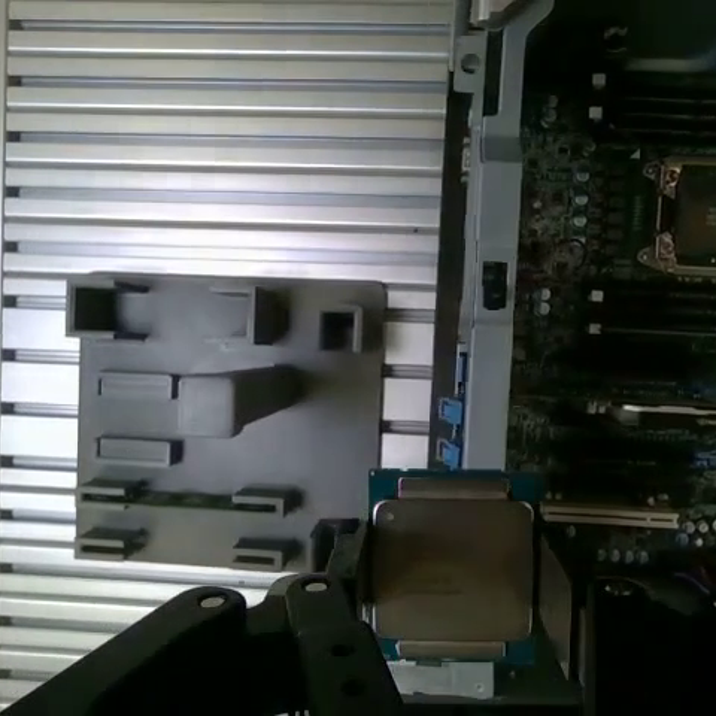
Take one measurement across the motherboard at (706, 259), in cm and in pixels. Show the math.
Real span ≈ 30.9 cm
Edge pixels: (692, 550), (715, 74)
Apparent span = √((715 − 692)² + (550 − 74)²) = 477 px
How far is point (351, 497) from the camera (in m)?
0.42
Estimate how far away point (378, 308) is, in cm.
41.1
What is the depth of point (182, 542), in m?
0.42
